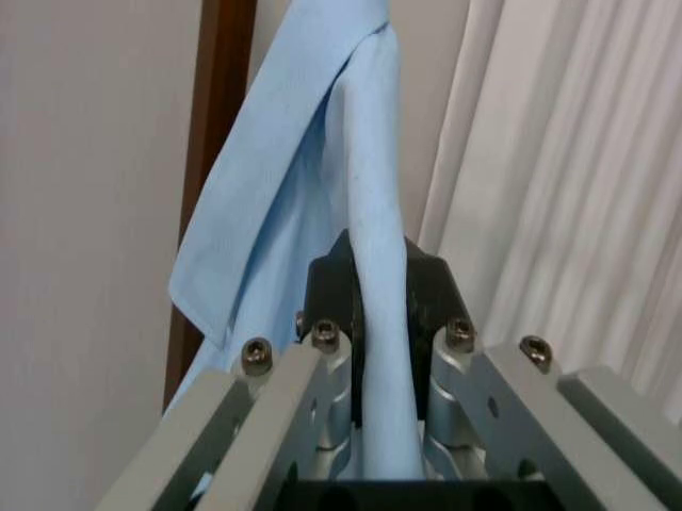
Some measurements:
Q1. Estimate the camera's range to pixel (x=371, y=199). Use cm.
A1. From the viewpoint of this photo, pixel (x=371, y=199) is 11.9cm away.

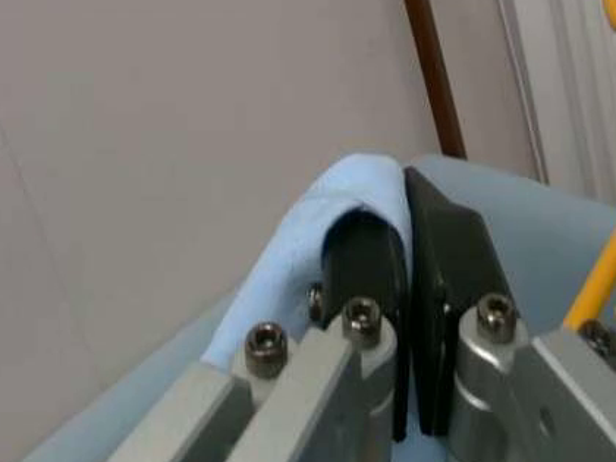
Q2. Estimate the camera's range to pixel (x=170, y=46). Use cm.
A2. From the viewpoint of this photo, pixel (x=170, y=46) is 64.6cm away.

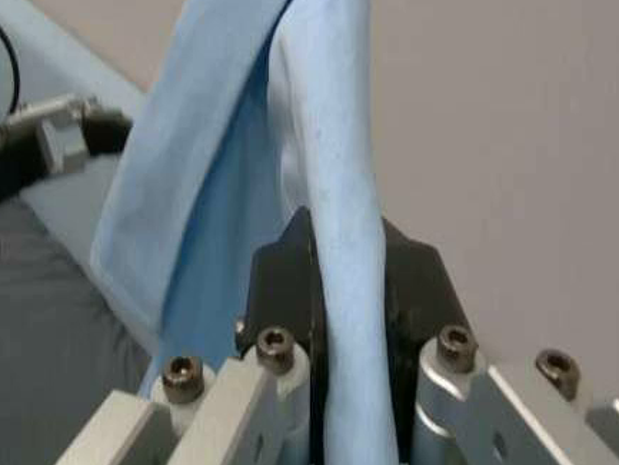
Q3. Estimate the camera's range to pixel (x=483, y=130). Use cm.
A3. From the viewpoint of this photo, pixel (x=483, y=130) is 60.8cm away.

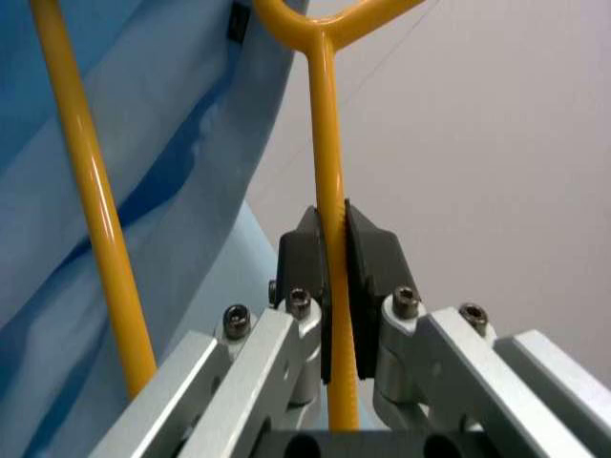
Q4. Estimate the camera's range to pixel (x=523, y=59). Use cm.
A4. From the viewpoint of this photo, pixel (x=523, y=59) is 61.4cm away.

